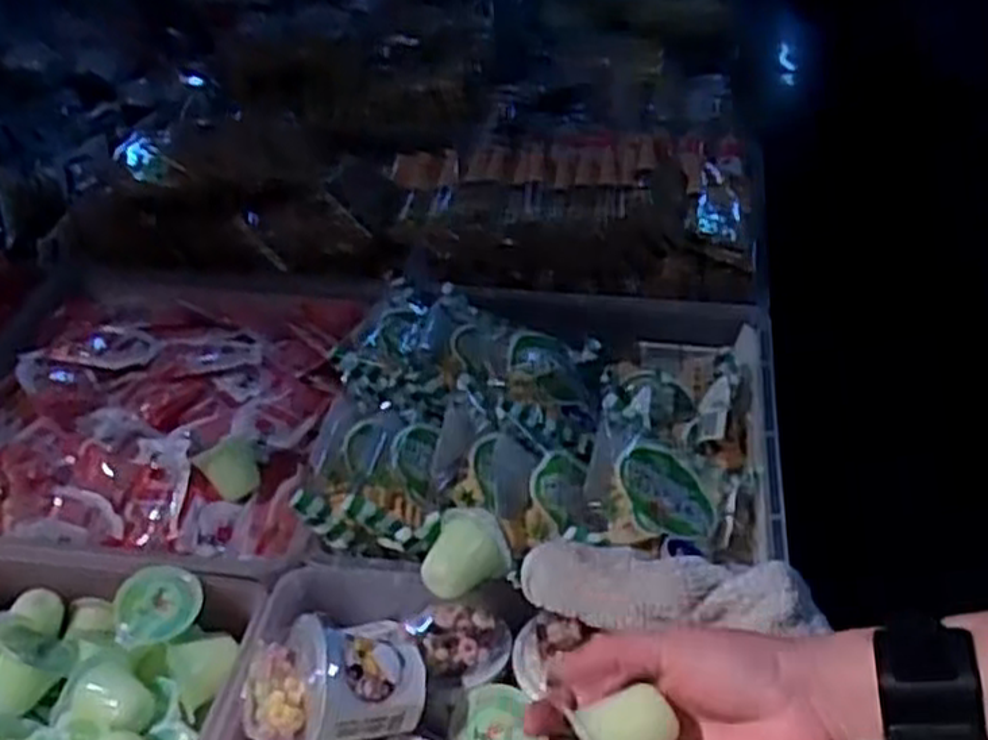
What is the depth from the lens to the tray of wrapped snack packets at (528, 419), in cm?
70.2
